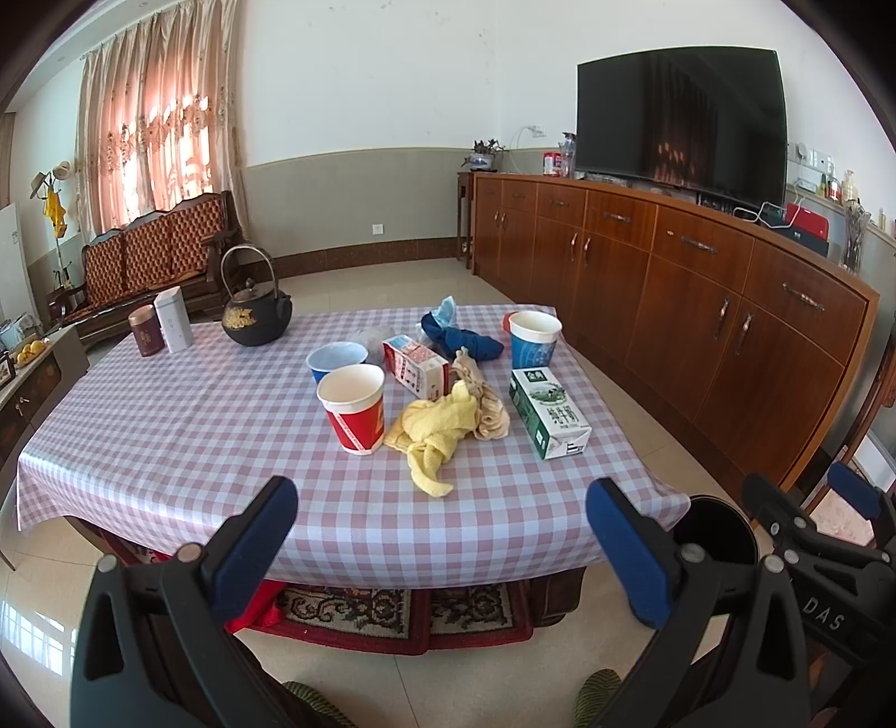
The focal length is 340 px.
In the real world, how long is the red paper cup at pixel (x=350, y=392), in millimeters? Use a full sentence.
The estimated length of the red paper cup at pixel (x=350, y=392) is 97 mm.
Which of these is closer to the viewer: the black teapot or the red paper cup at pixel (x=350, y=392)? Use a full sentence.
The nearer to the camera, of the black teapot and the red paper cup at pixel (x=350, y=392), is the red paper cup.
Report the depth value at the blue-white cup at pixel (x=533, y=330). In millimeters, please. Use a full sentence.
The blue-white cup at pixel (x=533, y=330) sits 475 mm from the camera.
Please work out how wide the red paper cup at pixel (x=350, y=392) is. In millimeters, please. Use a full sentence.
The width across the red paper cup at pixel (x=350, y=392) works out to 60 mm.
